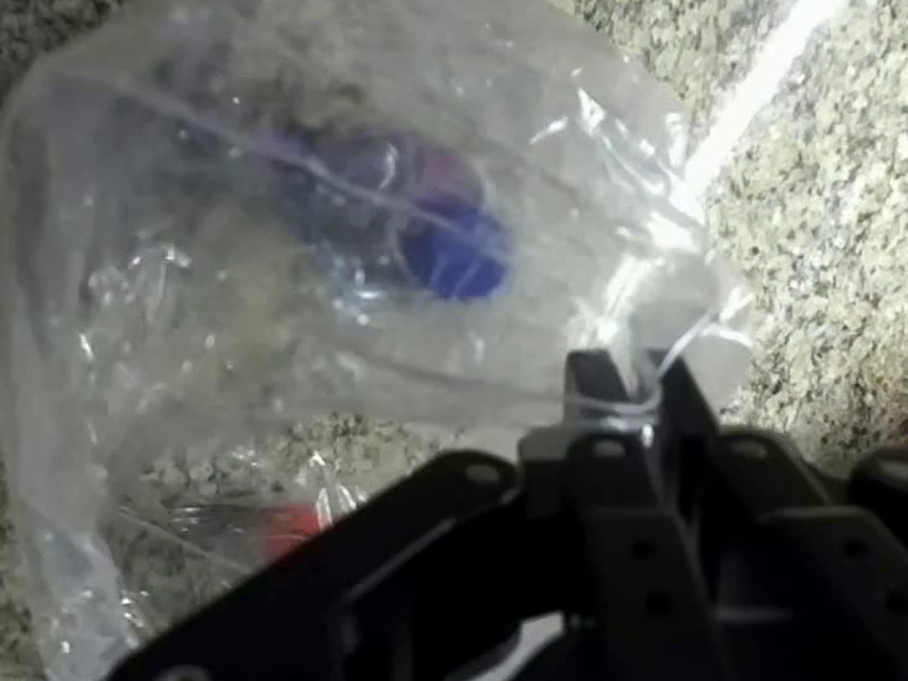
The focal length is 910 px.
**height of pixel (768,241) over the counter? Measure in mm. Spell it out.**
Zero millimetres

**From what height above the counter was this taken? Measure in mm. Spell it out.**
Four hundred six millimetres

